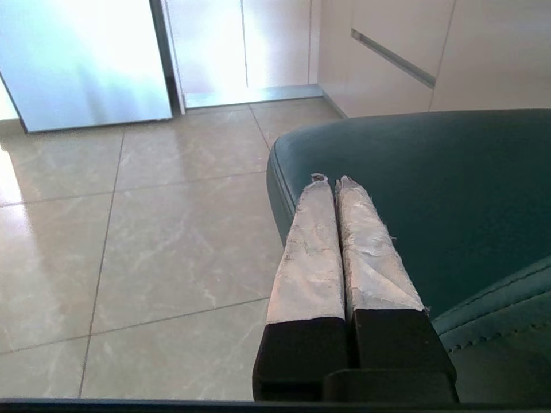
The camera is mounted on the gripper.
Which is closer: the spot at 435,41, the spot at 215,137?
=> The spot at 435,41, I think.
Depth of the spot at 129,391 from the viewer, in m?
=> The spot at 129,391 sits about 0.79 metres away.
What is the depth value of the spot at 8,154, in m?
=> It's 1.59 metres away.
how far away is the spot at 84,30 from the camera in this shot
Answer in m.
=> Looks like 1.42 metres.
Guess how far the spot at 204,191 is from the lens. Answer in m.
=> About 1.40 metres.
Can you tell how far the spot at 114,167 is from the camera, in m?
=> Around 1.53 metres.
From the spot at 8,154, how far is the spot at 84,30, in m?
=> roughly 0.61 metres
